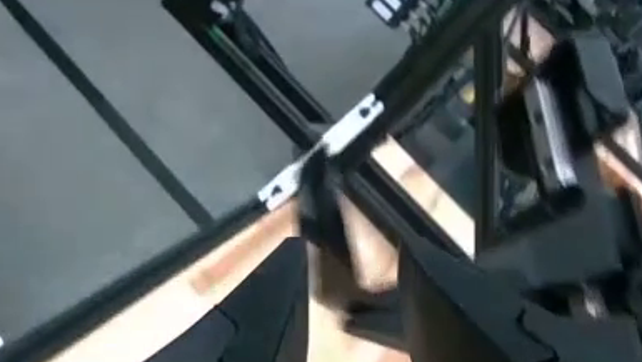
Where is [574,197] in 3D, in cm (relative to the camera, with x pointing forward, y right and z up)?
(17.0, 7.9, -0.5)

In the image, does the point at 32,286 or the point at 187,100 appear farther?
the point at 187,100

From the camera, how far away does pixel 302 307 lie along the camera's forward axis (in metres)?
0.08

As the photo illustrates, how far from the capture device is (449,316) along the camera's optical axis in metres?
0.08

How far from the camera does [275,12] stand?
2.72 metres

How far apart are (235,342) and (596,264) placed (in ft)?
0.42

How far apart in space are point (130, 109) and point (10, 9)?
1.621 ft

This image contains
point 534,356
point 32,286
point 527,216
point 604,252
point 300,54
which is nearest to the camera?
point 534,356

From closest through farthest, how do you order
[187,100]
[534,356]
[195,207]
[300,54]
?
1. [534,356]
2. [195,207]
3. [187,100]
4. [300,54]

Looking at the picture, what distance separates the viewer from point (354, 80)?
2.71 metres

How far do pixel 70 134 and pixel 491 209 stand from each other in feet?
4.33

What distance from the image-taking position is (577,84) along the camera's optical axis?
19.1cm

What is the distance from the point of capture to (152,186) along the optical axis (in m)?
1.56

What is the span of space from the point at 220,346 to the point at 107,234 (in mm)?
1406

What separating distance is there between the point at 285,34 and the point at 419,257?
263.8 cm

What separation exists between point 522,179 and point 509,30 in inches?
12.01

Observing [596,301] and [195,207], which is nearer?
[596,301]

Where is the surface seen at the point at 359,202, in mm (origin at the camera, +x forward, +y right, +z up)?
(590, 41, -23)

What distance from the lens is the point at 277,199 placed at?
0.51 meters

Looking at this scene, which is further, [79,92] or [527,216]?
[79,92]

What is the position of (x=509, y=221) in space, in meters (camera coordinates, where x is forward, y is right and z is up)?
(0.191, 0.066, -0.014)

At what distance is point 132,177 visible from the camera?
1535 mm

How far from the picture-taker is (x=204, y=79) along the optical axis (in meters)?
2.06
